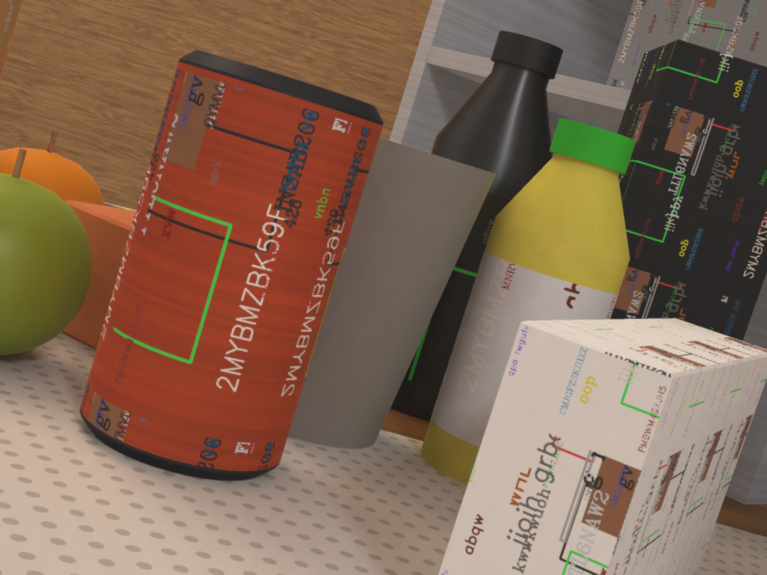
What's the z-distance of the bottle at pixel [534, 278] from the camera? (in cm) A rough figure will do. 44cm.
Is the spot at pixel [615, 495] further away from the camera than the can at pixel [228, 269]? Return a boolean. False
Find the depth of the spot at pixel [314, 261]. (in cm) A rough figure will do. 36cm.
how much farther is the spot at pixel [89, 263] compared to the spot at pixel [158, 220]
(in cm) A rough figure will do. 7cm.
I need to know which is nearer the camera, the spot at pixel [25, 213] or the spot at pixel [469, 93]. The spot at pixel [25, 213].
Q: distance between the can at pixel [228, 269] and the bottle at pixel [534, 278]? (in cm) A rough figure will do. 13cm.
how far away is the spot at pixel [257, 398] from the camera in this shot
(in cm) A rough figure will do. 36cm.
